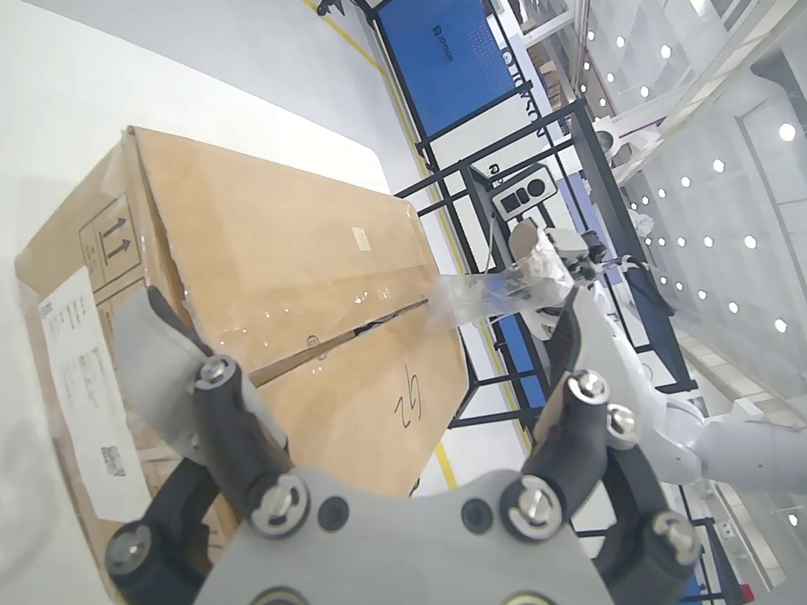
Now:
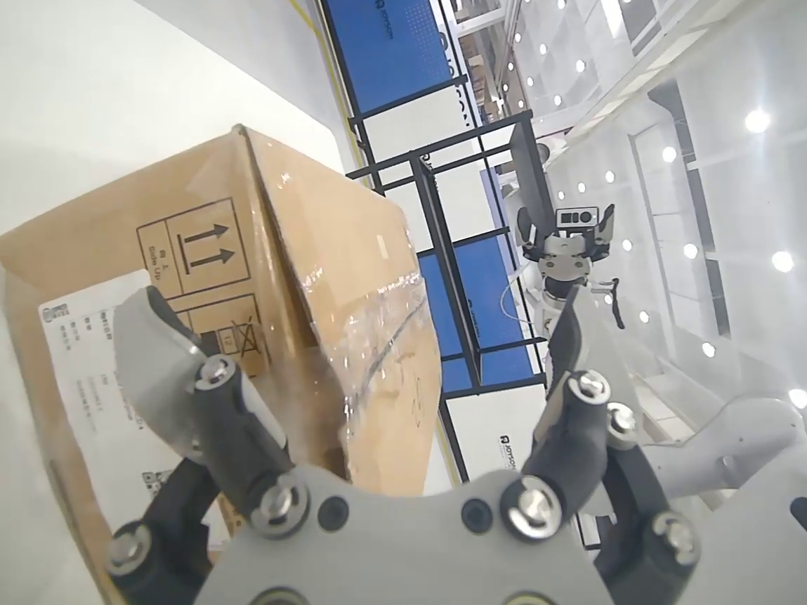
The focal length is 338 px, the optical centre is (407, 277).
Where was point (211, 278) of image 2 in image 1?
[119, 267]
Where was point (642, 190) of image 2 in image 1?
[760, 176]
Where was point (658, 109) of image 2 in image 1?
[766, 84]
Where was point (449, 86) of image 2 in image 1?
[513, 95]
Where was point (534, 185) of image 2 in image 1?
[600, 180]
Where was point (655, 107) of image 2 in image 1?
[762, 82]
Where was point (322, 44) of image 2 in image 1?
[389, 80]
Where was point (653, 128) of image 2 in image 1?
[763, 105]
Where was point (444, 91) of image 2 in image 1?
[509, 101]
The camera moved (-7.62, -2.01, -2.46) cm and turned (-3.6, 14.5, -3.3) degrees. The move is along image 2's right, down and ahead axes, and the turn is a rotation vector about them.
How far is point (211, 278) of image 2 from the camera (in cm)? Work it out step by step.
In image 1: (119, 267)
Lens distortion: too large to triangulate
Depth by eye ~ 12.5 cm
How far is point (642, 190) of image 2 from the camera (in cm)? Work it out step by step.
In image 1: (760, 176)
Lens distortion: too large to triangulate
Depth by eye ~ 485.5 cm
